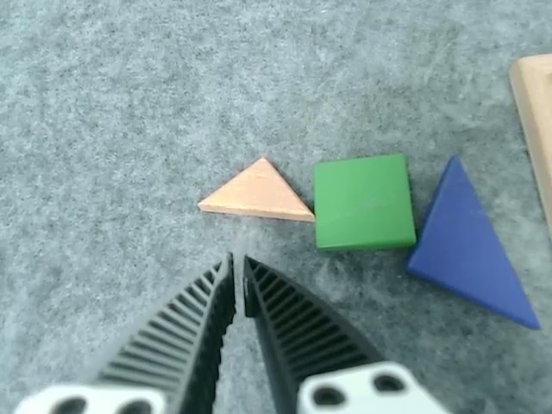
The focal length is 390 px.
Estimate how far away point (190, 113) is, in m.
0.19
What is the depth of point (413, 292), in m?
0.16
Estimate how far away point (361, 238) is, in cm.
14.9
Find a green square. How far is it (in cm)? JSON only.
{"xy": [363, 203], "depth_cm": 15.1}
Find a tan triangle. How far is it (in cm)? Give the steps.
Pixel: (256, 192)
Endpoints: (255, 216), (262, 157)
Size in pixels = sqrt((262 - 255)^2 + (216 - 157)^2) = 59 px
Actual size ≈ 2.7 cm
Depth = focal length * actual size / size in pixels = 390 * 2.7 / 59 = 17.8 cm
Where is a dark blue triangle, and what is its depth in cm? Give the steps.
Pixel: (467, 246)
Endpoints: (422, 279), (499, 241)
Size in pixels = sqrt((499 - 422)^2 + (279 - 241)^2) = 86 px
Actual size ≈ 3.2 cm
Depth = focal length * actual size / size in pixels = 390 * 3.2 / 86 = 14.5 cm
